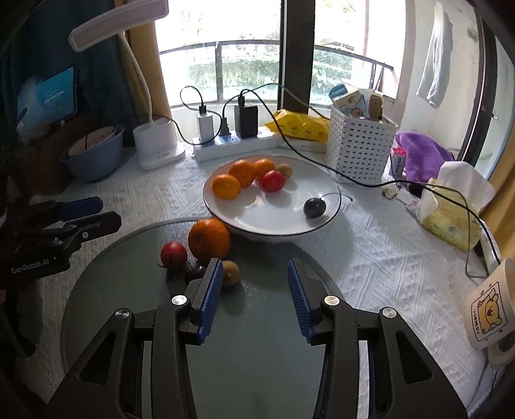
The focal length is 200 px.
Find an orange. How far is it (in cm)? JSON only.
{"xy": [210, 237], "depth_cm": 17.9}
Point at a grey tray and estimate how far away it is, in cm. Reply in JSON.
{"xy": [258, 323], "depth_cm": 15.3}
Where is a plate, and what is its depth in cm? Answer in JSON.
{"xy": [289, 221], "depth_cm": 23.5}
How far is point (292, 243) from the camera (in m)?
0.219
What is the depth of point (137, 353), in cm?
5.4
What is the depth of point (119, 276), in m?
0.179
